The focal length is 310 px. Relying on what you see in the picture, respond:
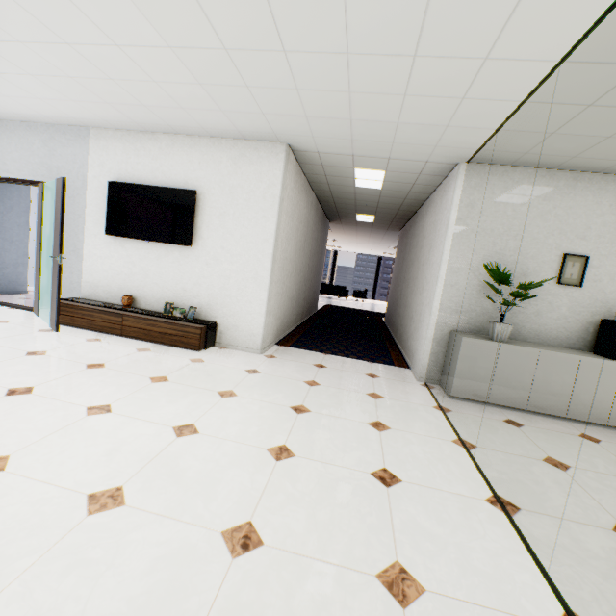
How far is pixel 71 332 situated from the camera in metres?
4.33

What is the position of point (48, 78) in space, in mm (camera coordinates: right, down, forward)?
(-2860, -2531, 3396)

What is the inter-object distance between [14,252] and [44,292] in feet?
6.84

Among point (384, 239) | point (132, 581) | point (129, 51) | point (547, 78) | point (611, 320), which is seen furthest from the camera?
point (384, 239)

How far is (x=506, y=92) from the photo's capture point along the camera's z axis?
2553 millimetres

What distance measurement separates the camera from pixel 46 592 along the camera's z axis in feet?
3.78

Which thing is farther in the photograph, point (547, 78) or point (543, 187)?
point (543, 187)

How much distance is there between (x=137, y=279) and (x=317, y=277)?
5462 millimetres

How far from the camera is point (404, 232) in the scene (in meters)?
8.67

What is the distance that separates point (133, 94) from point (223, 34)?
1.79m

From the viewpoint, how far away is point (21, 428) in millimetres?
2080

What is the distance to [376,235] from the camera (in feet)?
38.1

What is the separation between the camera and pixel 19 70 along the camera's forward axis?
3.32 m

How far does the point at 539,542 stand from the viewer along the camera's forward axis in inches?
68.4

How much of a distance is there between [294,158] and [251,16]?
2560 mm

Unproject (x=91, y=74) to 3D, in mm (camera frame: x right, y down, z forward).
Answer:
(-2238, -2417, 3189)

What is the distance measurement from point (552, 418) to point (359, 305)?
38.0 feet

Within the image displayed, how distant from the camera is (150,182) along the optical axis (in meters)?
4.62

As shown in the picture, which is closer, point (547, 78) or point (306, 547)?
point (306, 547)

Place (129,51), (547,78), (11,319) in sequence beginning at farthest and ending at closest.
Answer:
(11,319), (129,51), (547,78)

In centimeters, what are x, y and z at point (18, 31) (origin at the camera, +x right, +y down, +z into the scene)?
(-250, -239, 266)

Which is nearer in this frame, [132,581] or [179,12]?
[132,581]

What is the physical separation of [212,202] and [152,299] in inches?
69.6
